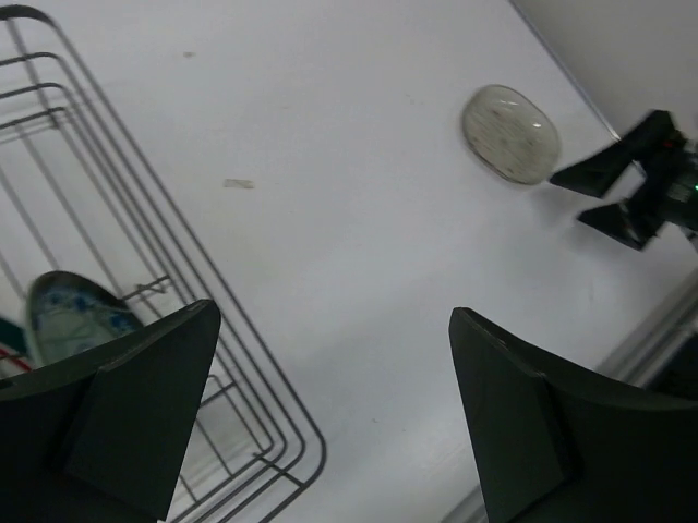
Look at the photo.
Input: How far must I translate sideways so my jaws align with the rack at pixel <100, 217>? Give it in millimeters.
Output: left: 225 mm
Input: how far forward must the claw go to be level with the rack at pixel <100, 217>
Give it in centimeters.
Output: approximately 19.9 cm
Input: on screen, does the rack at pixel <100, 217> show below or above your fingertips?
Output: above
